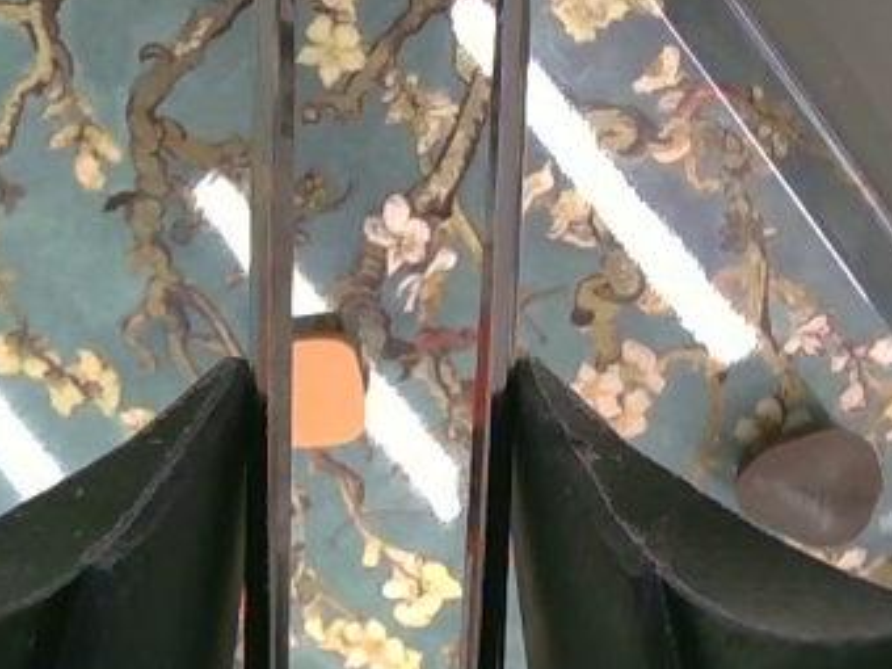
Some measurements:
**Can u tell how long the orange chocolate at (329, 389) is**
0.032 m

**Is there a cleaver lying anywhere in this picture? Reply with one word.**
No

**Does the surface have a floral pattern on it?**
Yes, it is covered with blossoms and branches.

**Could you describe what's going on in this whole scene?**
A gripper with two dark fingers is over a teal surface decorated with blossoms and twisting branches. A small orange piece with rounded corners sits between the fingers, and a rounded brown piece lies off to the right. Bright streaks of reflected light cross the glossy surface.

**What does the orange chocolate at (329, 389) measure across?**
0.018 m

